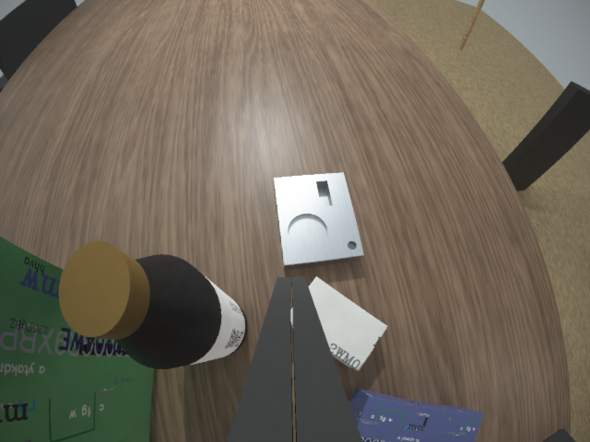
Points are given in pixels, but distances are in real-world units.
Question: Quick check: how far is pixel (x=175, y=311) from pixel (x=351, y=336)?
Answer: 13.8 cm.

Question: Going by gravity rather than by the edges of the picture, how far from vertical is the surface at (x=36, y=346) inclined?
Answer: 0 deg.

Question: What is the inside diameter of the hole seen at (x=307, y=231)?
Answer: 3.5 cm.

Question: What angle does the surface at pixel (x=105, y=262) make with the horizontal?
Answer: 0 deg.

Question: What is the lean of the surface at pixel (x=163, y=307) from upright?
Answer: 24 deg.

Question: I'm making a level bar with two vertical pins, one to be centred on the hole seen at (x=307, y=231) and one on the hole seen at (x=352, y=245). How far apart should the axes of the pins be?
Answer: 4.0 cm.

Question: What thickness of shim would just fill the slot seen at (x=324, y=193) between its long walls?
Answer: 1.1 cm.

